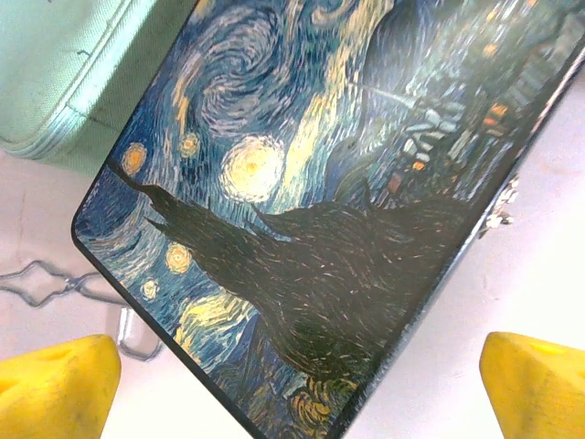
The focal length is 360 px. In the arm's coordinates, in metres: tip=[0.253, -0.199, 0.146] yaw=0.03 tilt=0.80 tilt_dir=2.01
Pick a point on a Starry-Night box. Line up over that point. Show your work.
Starry-Night box: at (320, 183)
Spot straight below the gripper: (342, 339)
Gap right in the image: about -0.006 m
Gap up in the image: about 0.059 m
Image right, in the arm's axes = (cos(yaw), sin(yaw)) = (cos(0.03), sin(0.03)) = (1.000, 0.030)
Image up, in the arm's axes = (-sin(yaw), cos(yaw)) = (-0.030, 1.000)
Move = gap right * image right + gap up * image up = -0.006 * (1.000, 0.030) + 0.059 * (-0.030, 1.000) = (-0.008, 0.059) m
Goal = tip + move = (0.253, -0.199) + (-0.008, 0.059) = (0.245, -0.140) m
Length of the move = sqrt((-0.008)^2 + 0.059^2) = 0.060 m
Lined up before the move (within 0.02 m)? 0.060 >= 0.02, so no
